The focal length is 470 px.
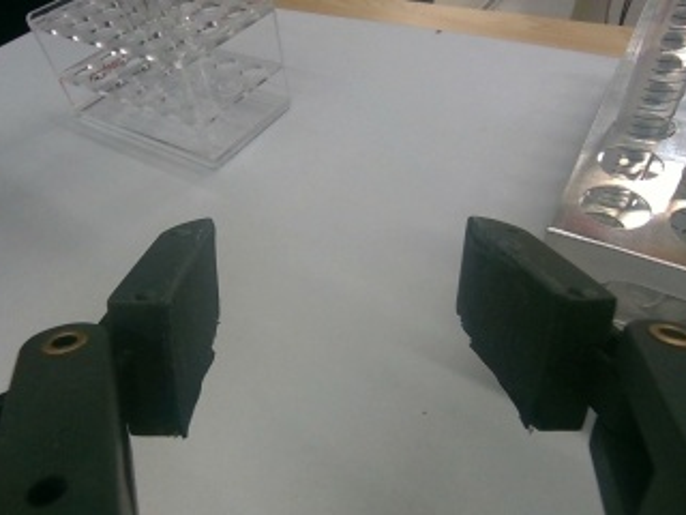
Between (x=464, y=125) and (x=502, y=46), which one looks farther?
(x=502, y=46)

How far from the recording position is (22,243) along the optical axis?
25.6 cm

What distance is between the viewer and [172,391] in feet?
0.238

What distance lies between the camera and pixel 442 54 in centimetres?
36.7

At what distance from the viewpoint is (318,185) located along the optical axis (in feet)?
0.899

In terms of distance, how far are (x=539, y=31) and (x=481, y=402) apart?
371 millimetres

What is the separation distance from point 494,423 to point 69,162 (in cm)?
30.5

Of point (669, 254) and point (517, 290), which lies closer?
point (517, 290)

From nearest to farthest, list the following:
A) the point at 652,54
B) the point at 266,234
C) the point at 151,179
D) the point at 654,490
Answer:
the point at 654,490
the point at 652,54
the point at 266,234
the point at 151,179

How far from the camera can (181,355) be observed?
75 mm

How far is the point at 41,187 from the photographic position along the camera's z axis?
11.39 inches

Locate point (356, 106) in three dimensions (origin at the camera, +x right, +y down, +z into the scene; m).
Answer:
(0.009, -0.106, 0.328)

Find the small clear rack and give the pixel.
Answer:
(172, 74)

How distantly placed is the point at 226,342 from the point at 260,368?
0.021m

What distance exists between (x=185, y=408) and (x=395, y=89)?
1.011 feet

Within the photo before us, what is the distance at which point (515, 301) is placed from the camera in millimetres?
86

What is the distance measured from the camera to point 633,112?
16.8 cm

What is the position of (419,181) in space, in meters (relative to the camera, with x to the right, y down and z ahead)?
(0.043, -0.044, 0.271)
